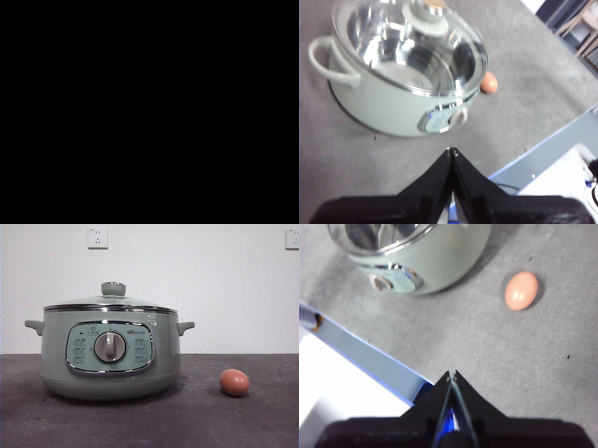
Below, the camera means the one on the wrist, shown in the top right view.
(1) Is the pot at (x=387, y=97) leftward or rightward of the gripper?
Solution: left
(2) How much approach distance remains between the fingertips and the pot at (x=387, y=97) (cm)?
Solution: 14.5cm
